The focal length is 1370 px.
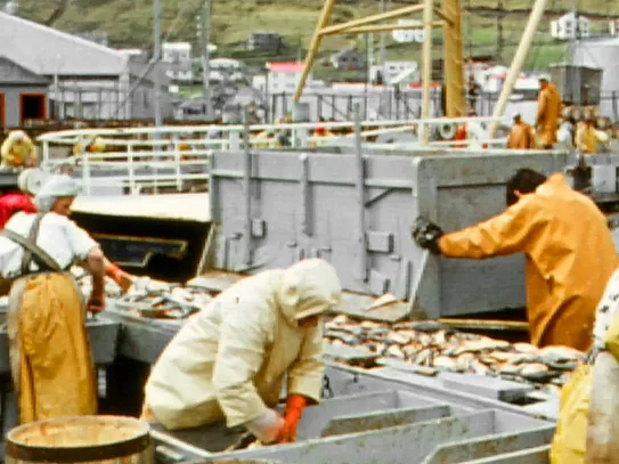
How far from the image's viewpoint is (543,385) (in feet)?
25.1

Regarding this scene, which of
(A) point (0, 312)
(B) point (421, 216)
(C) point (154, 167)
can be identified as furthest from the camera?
(C) point (154, 167)

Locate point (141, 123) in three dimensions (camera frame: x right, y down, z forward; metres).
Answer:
(-5.05, -3.28, 41.85)

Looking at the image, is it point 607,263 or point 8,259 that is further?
point 607,263

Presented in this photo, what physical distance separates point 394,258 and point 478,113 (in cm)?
4034

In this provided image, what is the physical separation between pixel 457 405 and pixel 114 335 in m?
2.79

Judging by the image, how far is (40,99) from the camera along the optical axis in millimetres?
48475

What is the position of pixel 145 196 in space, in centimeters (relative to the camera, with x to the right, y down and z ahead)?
(-215, -47, 1829)

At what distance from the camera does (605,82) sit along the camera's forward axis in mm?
70980

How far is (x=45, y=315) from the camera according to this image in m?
7.98

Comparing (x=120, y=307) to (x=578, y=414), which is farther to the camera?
(x=120, y=307)

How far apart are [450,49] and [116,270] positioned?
30.8 feet

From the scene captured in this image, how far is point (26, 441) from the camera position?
578 cm

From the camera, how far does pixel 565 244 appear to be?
1016 centimetres

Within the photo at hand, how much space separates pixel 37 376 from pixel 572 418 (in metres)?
3.56

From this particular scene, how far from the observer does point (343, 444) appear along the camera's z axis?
6.21 metres

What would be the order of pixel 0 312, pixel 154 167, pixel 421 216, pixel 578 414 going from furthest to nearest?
pixel 154 167 > pixel 421 216 > pixel 0 312 > pixel 578 414

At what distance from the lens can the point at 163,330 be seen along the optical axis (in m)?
8.82

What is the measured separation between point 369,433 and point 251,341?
2.25 feet

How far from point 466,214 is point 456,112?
21.9ft

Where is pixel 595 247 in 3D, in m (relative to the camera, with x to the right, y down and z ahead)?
(2.16, 0.12, 10.28)

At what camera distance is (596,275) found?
405 inches

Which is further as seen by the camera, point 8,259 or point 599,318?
point 8,259
